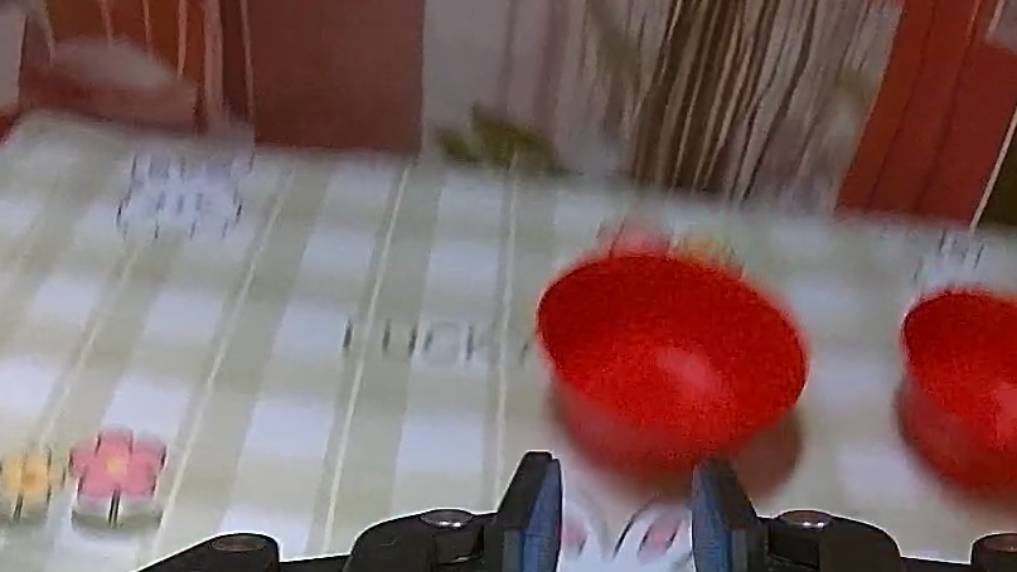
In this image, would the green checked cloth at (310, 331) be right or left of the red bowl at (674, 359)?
left
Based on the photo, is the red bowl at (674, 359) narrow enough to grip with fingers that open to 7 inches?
yep
